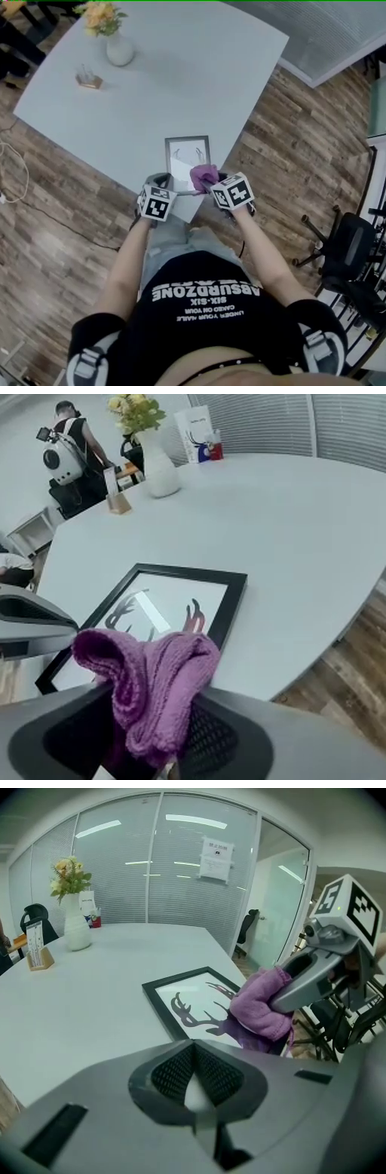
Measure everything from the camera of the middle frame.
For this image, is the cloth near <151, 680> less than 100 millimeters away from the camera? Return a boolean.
True

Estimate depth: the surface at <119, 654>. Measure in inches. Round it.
About 3 inches.

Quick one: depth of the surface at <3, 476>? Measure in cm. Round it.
The surface at <3, 476> sits about 194 centimeters away.

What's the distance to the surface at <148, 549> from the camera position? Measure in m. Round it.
The camera is 0.31 meters from the surface at <148, 549>.

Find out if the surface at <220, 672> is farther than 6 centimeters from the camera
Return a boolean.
True

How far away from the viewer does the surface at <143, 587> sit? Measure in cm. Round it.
22 centimeters or so.

